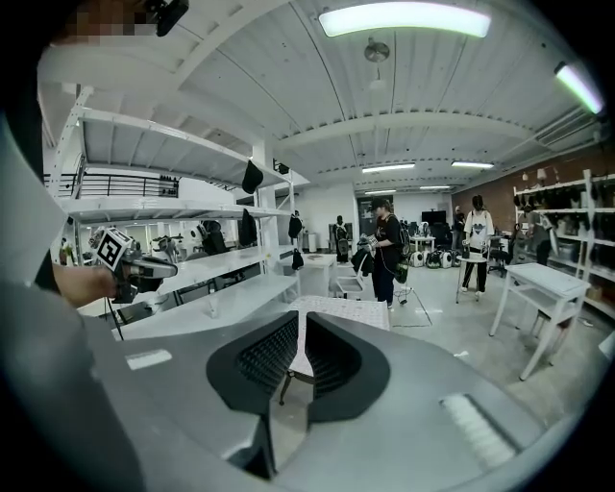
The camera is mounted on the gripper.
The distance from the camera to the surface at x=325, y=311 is 1.003 m.
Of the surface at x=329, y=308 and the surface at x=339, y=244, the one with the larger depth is the surface at x=339, y=244.
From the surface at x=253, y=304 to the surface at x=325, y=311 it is 0.630 m.
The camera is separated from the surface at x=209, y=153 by 0.856 m.
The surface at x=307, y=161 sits 3.379 m from the camera.
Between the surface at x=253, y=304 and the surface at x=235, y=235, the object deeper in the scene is the surface at x=235, y=235.
